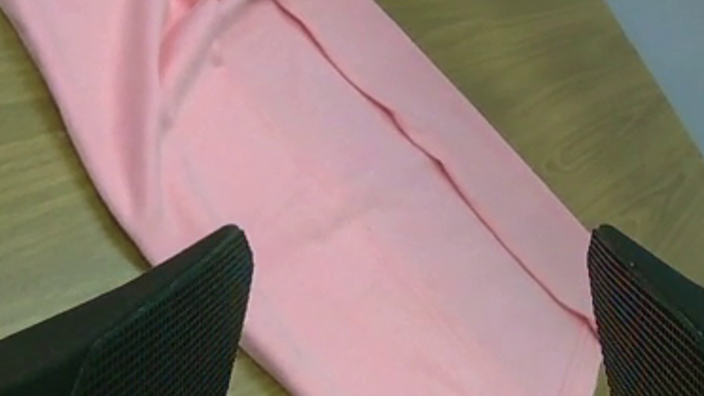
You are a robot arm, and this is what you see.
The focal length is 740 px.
Q1. Check the distance from my fingertips to the cloth at pixel 233,84.
Options: 27.7 cm | 89.1 cm | 40.9 cm | 60.4 cm
A1. 27.7 cm

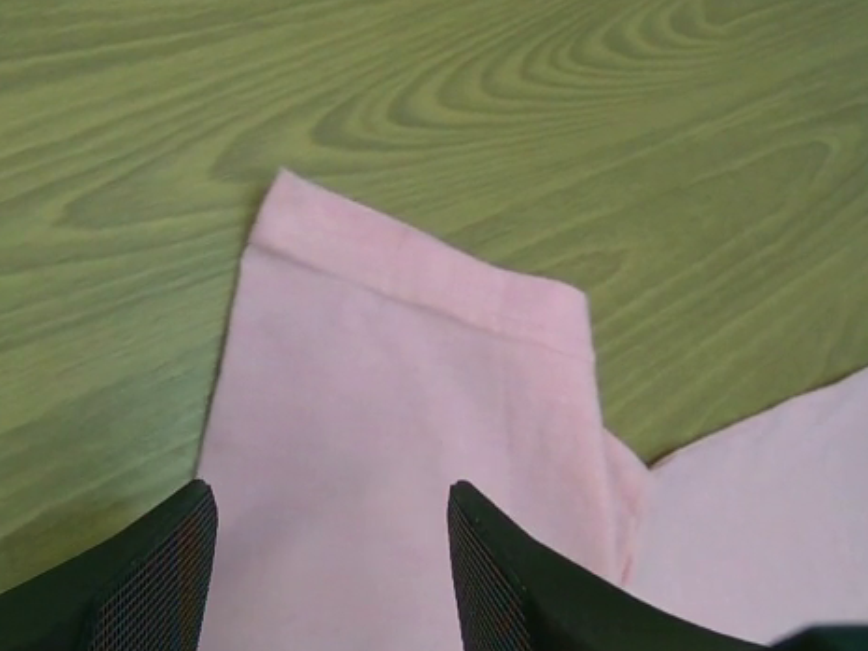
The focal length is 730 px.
Q2. Check the distance from my fingertips to the pink cloth at pixel 396,368.
Options: 78.8 cm | 18.2 cm | 37.9 cm | 8.7 cm
A2. 8.7 cm

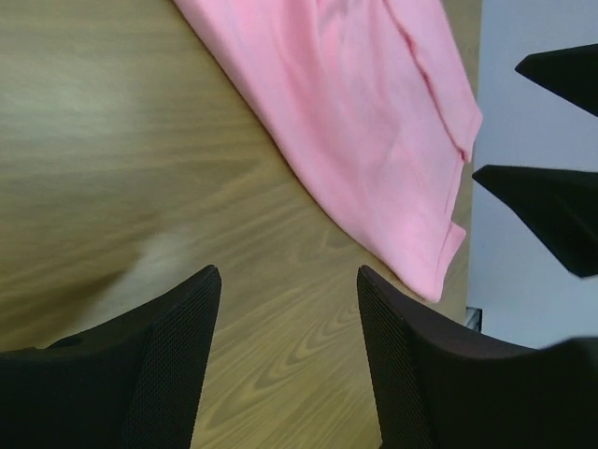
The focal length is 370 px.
Q3. Check the distance from my fingertips to the cloth at pixel 356,84.
Options: 10.5 cm | 17.9 cm
A3. 17.9 cm

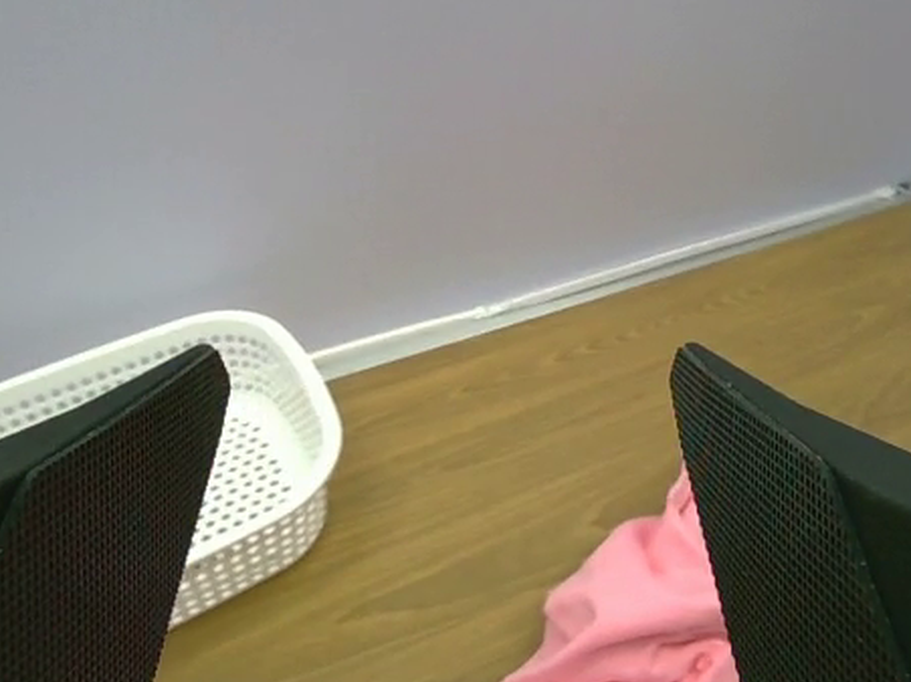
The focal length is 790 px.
Q4. Check the distance from my fingertips to the pink cloth at pixel 631,662.
Options: 18.6 cm | 9.5 cm | 36.4 cm | 71.1 cm
A4. 36.4 cm

